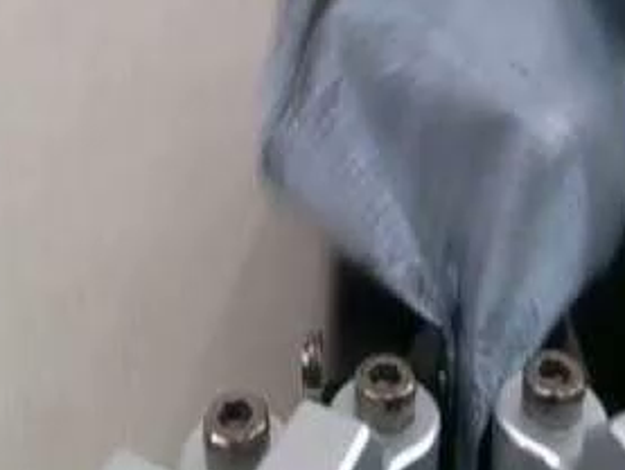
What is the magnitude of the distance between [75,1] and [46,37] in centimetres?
1.4

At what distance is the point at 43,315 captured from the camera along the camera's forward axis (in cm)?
28.0

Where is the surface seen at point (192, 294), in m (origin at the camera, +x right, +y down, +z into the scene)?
(-0.047, 0.018, 0.299)

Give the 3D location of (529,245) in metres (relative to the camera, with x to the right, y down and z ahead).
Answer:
(0.032, 0.001, 0.105)

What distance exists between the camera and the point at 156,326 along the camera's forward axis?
11.68 inches

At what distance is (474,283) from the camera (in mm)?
104

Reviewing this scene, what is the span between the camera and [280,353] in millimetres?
322

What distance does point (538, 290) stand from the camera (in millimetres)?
104

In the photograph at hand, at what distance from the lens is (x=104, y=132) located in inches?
10.65

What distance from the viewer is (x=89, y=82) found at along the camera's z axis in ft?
0.868

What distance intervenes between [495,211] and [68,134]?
0.650 feet

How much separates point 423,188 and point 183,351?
0.209m

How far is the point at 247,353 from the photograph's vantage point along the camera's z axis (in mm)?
314

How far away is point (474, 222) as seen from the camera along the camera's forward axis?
106mm

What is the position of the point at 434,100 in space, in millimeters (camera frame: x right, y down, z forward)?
(19, -15, 110)
